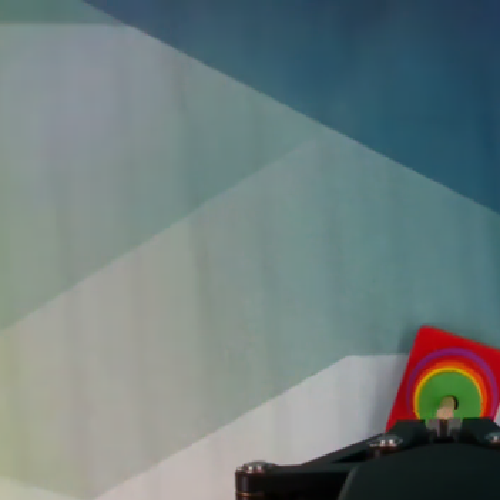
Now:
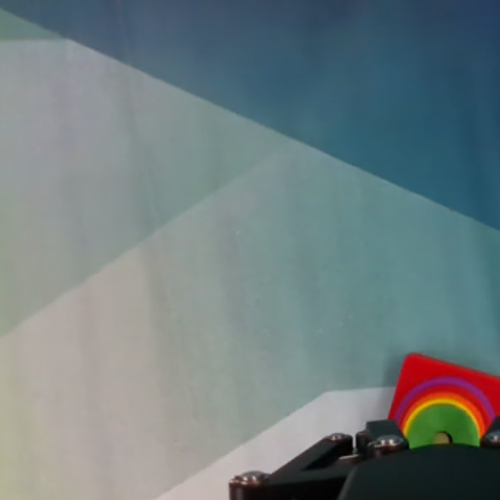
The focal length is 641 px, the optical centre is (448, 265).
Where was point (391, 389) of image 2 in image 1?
[404, 356]
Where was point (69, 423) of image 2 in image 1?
[117, 373]
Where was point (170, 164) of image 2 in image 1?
[213, 145]
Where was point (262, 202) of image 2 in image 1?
[296, 184]
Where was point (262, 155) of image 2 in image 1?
[297, 141]
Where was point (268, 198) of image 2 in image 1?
[301, 180]
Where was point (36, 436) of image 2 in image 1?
[87, 383]
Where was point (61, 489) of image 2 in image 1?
[109, 431]
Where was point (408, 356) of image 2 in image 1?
[420, 328]
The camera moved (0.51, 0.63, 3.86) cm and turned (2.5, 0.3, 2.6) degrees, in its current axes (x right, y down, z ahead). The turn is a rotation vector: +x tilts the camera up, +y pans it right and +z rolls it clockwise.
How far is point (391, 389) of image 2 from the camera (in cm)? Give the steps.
In image 1: (404, 356)
Lens distortion: small
With the camera's turn undone = (404, 356) rotated by (-2.5, -0.3, -2.6) degrees = (405, 387)
Parallax in x = 405 - 391 = 14 px
Pixels from centre = 405 - 448 = -43 px
Depth = (focal length * move right - pixels from centre * move ahead) / parallax = (641 * 0.51 - (-43) * 3.86) / 14 = (326.91 - (-165.98)) / 14 = 492.89 / 14 = 35.2 cm
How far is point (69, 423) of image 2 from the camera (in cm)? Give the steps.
In image 1: (117, 373)
Lens distortion: small
With the camera's turn undone = (117, 373) rotated by (-2.5, -0.3, -2.6) degrees = (116, 418)
Parallax in x = 116 - 69 = 47 px
Pixels from centre = 116 - 448 = -332 px
Depth = (focal length * move right - pixels from centre * move ahead) / parallax = (641 * 0.51 - (-332) * 3.86) / 47 = (326.91 - (-1281.52)) / 47 = 1608.43 / 47 = 34.2 cm
